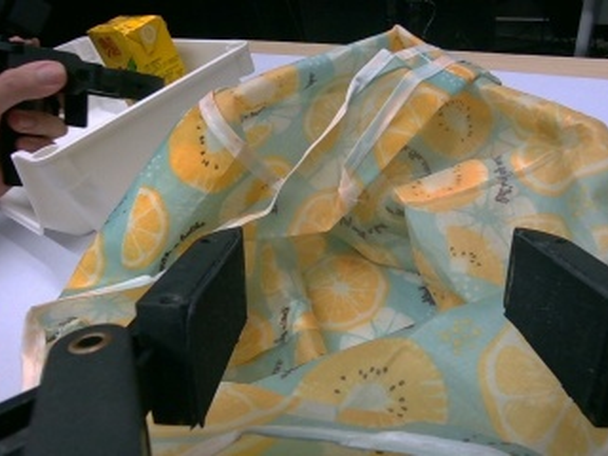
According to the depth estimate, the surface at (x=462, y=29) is 1818 mm from the camera.
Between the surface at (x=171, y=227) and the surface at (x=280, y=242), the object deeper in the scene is the surface at (x=280, y=242).
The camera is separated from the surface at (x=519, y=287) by 90 mm.
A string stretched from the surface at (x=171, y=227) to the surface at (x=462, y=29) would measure 2028 mm.
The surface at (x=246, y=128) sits 182 mm from the camera.
